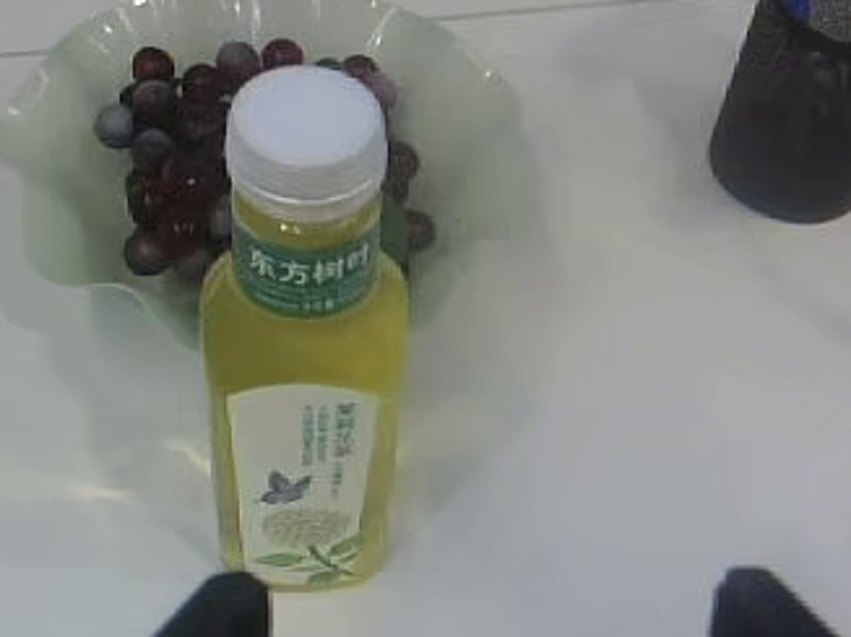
**Which would turn out longer in real life, the bottle or the white cap at 305,128?**
the bottle

**From what you can see on screen, is the bottle up or down from the white cap at 305,128?**
down

